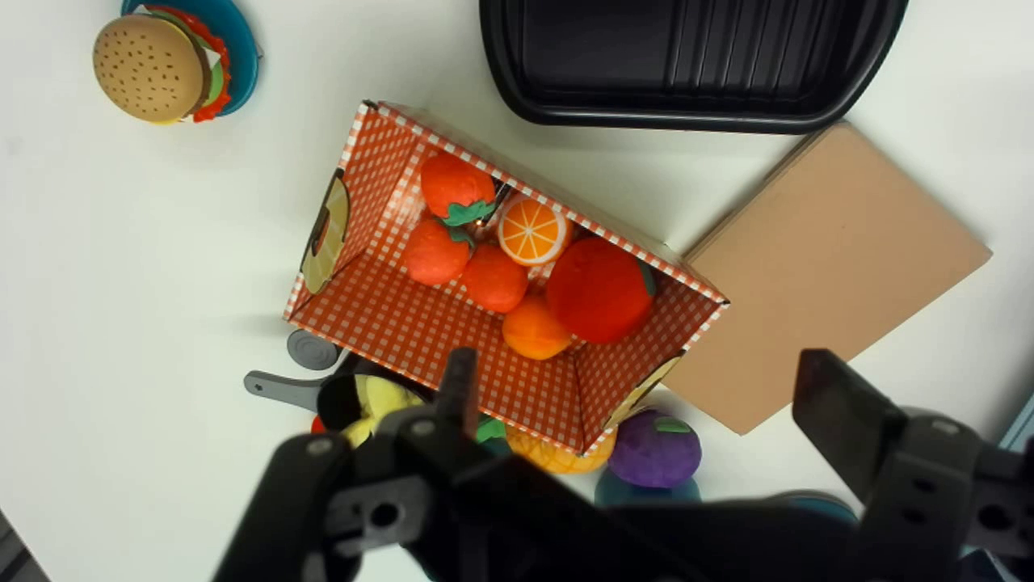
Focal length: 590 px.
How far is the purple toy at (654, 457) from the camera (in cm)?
53.4
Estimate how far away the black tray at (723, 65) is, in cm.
37.7
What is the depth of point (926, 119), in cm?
41.8
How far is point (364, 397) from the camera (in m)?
0.507
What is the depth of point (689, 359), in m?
0.522
